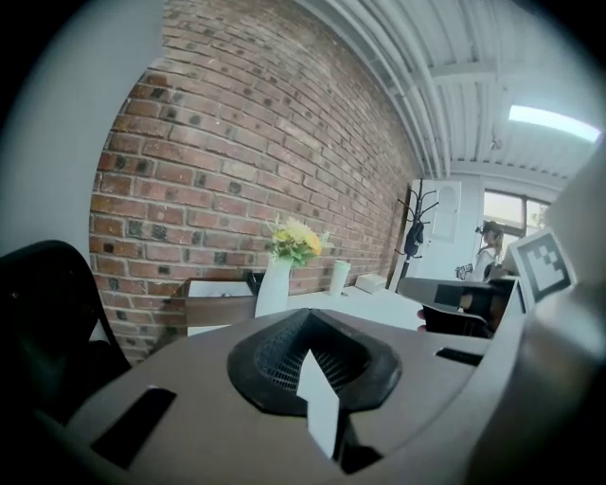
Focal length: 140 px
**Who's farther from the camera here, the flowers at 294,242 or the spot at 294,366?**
the flowers at 294,242

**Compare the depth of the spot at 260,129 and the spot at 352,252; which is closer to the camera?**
the spot at 260,129

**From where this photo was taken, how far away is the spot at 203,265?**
403 mm

